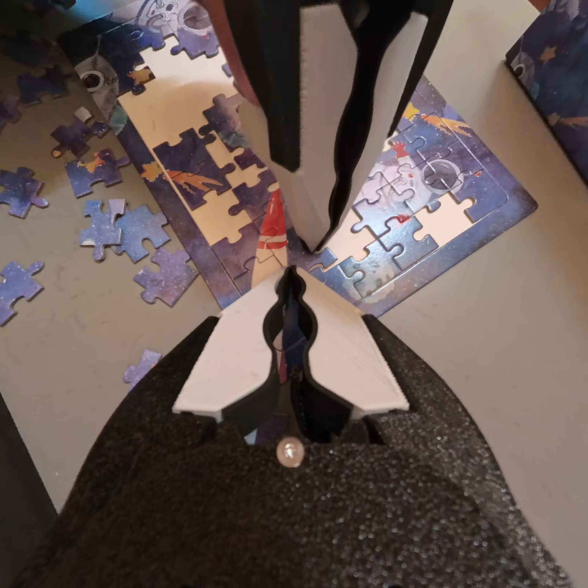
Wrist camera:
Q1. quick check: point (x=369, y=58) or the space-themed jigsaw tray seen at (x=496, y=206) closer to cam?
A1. point (x=369, y=58)

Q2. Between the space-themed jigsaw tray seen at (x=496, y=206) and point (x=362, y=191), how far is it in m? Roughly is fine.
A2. 0.09

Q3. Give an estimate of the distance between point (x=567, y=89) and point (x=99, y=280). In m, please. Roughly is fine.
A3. 0.33

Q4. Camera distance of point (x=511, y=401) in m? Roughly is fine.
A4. 0.15

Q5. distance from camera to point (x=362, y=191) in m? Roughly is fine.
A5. 0.17

